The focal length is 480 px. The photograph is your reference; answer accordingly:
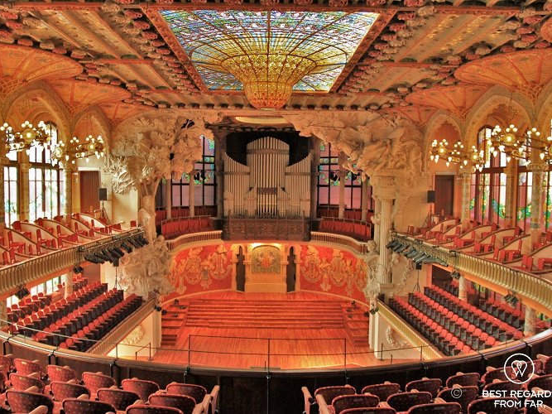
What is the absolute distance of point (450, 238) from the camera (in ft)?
57.3

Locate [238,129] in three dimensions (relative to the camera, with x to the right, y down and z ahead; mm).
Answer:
(-2082, -4321, 26969)

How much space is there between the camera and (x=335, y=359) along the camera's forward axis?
63.9 feet

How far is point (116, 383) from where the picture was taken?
7.18 meters

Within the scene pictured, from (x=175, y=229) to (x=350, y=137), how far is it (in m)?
10.1

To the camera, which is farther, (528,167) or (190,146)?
(190,146)

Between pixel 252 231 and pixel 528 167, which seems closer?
pixel 528 167

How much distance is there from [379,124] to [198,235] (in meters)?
10.8

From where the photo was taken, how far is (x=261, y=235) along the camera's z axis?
2626cm

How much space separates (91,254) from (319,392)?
11365 millimetres

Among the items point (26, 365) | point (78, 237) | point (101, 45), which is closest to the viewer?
point (26, 365)

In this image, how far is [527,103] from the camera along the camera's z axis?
13.9 metres

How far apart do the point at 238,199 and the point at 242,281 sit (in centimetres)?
482

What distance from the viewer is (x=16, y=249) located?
12.9 meters

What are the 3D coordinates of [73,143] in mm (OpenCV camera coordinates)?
(-7141, -2229, 16961)

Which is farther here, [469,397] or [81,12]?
[81,12]

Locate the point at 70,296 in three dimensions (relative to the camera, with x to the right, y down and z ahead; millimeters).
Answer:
(-7673, 3357, 18003)

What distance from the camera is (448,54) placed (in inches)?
477

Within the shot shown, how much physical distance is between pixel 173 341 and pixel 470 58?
667 inches

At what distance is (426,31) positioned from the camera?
10.2 meters

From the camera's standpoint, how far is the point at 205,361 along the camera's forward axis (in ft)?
61.3

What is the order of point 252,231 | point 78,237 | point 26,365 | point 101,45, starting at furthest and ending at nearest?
1. point 252,231
2. point 78,237
3. point 101,45
4. point 26,365

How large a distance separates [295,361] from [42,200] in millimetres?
13716
